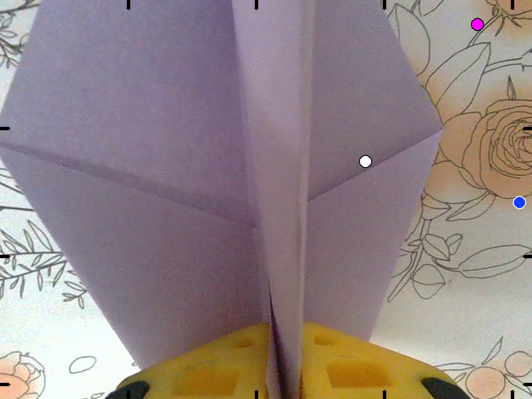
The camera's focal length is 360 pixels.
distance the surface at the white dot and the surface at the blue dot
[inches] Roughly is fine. 2 inches
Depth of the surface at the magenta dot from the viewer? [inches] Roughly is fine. 3 inches
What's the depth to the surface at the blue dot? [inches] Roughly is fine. 4 inches
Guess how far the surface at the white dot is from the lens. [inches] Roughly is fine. 3 inches
